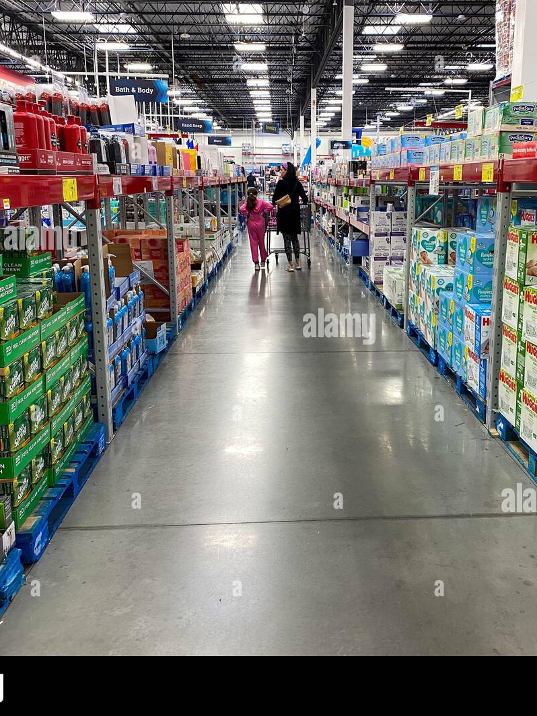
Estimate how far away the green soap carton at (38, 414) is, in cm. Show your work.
Opposite edges: (43, 394), (33, 434)
Actual size ≈ 20.0 cm
Size in pixels = √((43 − 33)² + (434 − 394)²) = 41 px
Focal length ≈ 650 px
Distance from the camera = focal length × actual size / size in pixels = 650 × 20.0 / 41 = 317.1 cm
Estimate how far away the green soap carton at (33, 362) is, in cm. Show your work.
Opposite edges: (40, 346), (26, 383)
Actual size ≈ 18.8 cm
Size in pixels = √((40 − 26)² + (383 − 346)²) = 40 px
Distance from the camera = focal length × actual size / size in pixels = 650 × 18.8 / 40 = 305.5 cm
